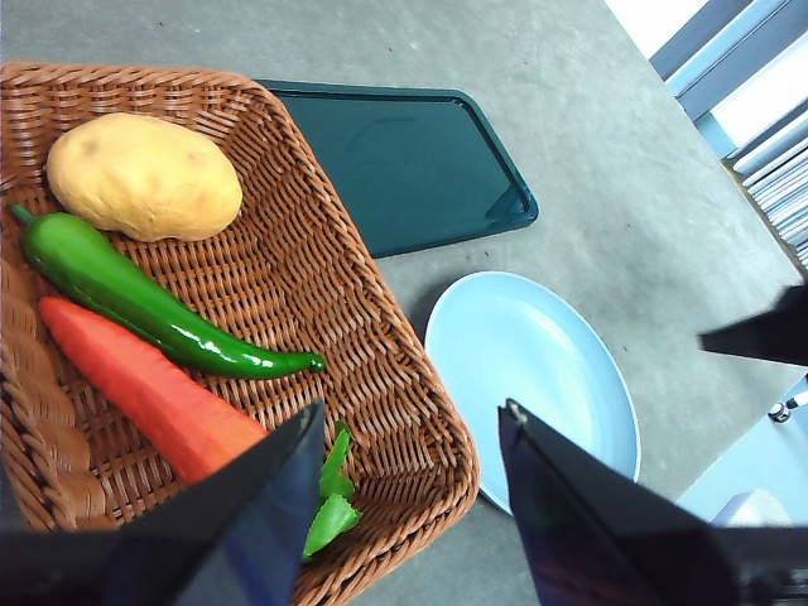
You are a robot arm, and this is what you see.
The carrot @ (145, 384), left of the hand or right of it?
Left
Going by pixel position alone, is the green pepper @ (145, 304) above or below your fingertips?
Above
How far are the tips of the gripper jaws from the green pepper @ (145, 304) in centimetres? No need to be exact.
Approximately 20 centimetres
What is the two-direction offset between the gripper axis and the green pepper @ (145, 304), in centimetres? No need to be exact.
Left: 13 centimetres; down: 3 centimetres
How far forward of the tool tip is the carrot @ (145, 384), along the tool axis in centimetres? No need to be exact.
Approximately 12 centimetres
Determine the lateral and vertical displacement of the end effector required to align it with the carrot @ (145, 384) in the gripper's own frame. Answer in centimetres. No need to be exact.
Left: 12 centimetres; down: 6 centimetres
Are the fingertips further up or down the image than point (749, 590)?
Up
